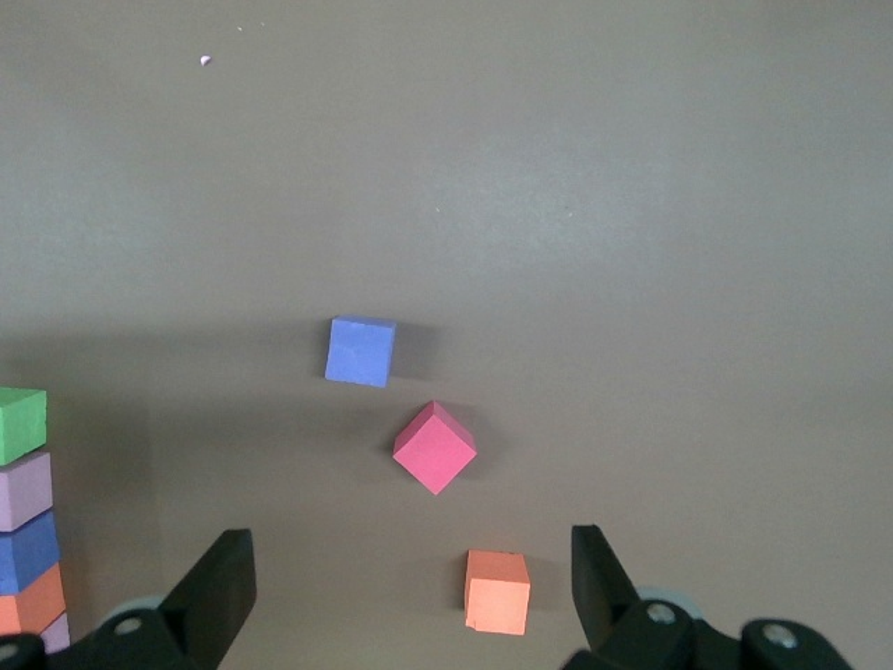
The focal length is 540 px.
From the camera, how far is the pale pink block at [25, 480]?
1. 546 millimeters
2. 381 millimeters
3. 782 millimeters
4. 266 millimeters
1. 546 millimeters
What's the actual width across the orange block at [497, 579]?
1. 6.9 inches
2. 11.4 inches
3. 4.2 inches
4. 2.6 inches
4. 2.6 inches
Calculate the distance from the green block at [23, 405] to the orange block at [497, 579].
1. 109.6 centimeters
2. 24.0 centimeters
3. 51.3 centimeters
3. 51.3 centimeters
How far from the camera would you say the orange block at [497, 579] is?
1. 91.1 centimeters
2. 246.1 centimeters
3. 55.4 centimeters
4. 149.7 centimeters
3. 55.4 centimeters
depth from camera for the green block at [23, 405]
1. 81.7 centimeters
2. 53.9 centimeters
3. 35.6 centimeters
2. 53.9 centimeters
